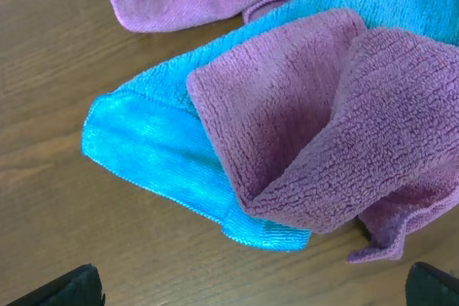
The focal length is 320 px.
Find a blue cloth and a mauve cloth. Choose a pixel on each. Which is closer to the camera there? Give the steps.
Blue cloth: pixel (145, 140), depth ≈ 24.2 cm
Mauve cloth: pixel (365, 131), depth ≈ 14.4 cm
Compare the depths: 14.4 < 24.2
Closer to the camera: mauve cloth
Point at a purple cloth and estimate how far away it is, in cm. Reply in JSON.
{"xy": [147, 16], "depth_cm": 25.1}
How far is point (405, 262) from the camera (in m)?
0.21
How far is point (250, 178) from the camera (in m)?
0.18
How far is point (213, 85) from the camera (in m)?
0.21
